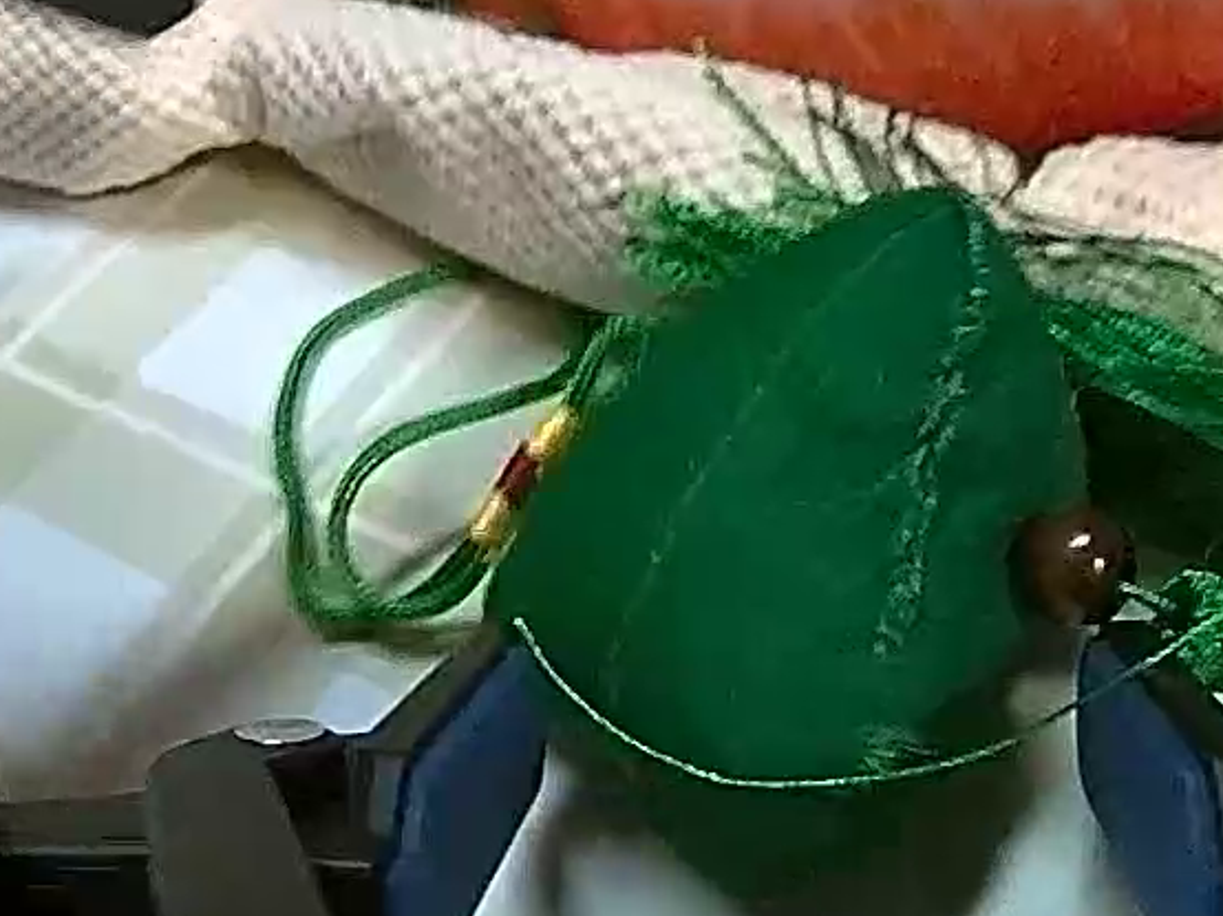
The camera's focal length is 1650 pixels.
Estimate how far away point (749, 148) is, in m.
0.21
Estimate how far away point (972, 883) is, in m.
0.17
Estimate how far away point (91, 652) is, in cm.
19.8
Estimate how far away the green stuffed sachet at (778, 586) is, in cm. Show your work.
Actual span ≈ 5.0 cm
Edges: (640, 753), (1031, 285)
Span in the image = √((1031 - 640)² + (753 - 285)²) = 610 px
Distance = focal length · actual span / span in the image = 1650 · 5.0 / 610 = 13.5 cm
